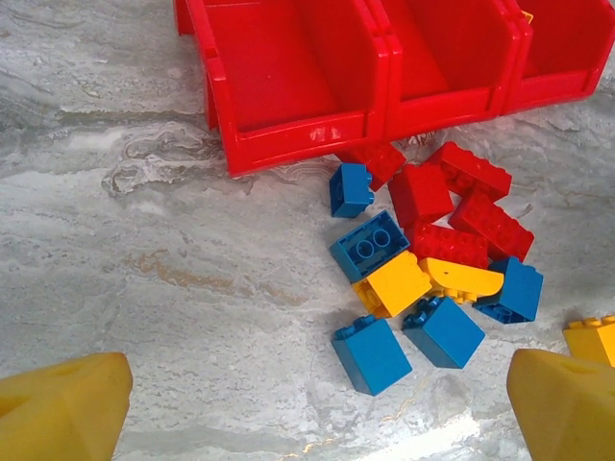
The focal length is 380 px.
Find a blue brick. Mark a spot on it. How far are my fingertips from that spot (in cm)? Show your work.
Where the fingertips would meet: at (317, 372), depth: about 9.3 cm
Blue brick: at (372, 354), depth: about 23.7 cm
Forward = object depth - fingertip depth = 23.7 - 9.3 = 14.4 cm
Right of the fingertips: about 3.7 cm
Down from the fingertips: about 4.3 cm
Straight-line distance = sqrt(forward^2 + right^2 + down^2) = sqrt(14.4^2 + 3.7^2 + 4.3^2) = 15.5 cm
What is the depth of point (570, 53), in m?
0.367
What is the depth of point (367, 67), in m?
0.264
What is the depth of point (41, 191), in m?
0.248
